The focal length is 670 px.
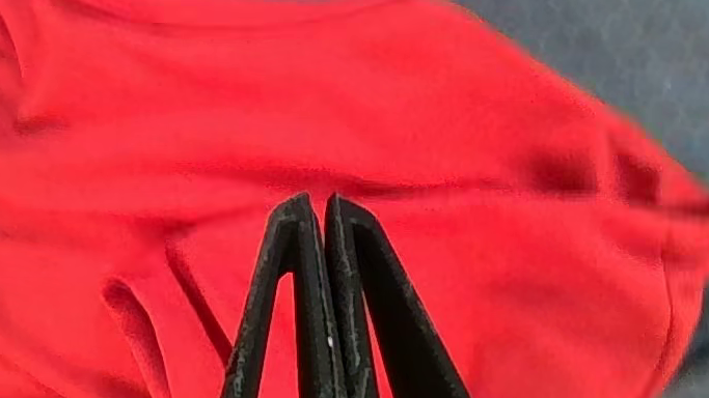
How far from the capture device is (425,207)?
18.3 centimetres

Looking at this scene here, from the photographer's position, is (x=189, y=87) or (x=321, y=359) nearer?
(x=321, y=359)

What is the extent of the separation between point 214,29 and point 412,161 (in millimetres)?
72

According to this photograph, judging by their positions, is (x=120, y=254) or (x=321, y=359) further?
(x=120, y=254)

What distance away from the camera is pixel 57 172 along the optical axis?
0.212 meters

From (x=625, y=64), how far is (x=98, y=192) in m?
0.160

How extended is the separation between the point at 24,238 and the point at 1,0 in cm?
8.2

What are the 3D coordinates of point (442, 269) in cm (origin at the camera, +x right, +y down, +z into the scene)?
(2.3, 1.9, 18.1)

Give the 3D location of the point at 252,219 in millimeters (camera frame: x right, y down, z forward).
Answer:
(-31, 6, 200)

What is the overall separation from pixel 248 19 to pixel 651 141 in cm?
11.6

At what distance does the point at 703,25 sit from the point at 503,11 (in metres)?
0.049

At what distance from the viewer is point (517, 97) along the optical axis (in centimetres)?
18.2

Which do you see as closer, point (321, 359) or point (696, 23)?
point (321, 359)

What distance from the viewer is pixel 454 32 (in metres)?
0.182

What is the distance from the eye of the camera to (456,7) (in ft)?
0.593

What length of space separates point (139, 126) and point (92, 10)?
0.138 ft

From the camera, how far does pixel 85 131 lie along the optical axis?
21.0 cm

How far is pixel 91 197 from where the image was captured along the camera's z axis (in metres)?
0.210

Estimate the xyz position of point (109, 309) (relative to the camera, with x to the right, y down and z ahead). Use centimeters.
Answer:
(-7.9, 3.5, 20.6)

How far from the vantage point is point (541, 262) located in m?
0.179

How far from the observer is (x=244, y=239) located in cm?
19.9
